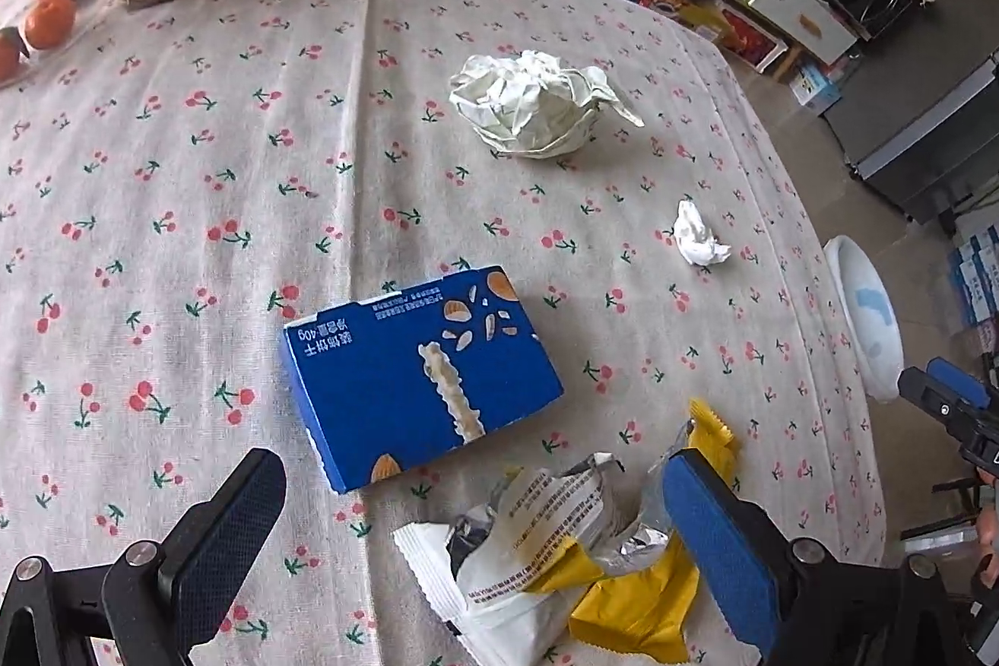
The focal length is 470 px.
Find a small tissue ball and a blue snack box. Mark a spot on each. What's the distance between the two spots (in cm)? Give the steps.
Small tissue ball: at (697, 237), depth ≈ 24.9 cm
Blue snack box: at (420, 375), depth ≈ 15.5 cm
Offset across the image ≈ 16.3 cm
Depth offset = 24.9 - 15.5 = 9.4 cm
Straight-line distance = sqrt(offset across the image^2 + depth offset^2) = sqrt(16.3^2 + 9.4^2) = 18.8 cm
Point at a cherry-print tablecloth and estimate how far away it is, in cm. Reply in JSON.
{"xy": [111, 264], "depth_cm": 15.0}
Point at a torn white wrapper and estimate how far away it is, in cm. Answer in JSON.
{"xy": [531, 577], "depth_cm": 13.9}
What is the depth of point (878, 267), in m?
1.14
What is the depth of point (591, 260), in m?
0.23
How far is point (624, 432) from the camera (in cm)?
20.4
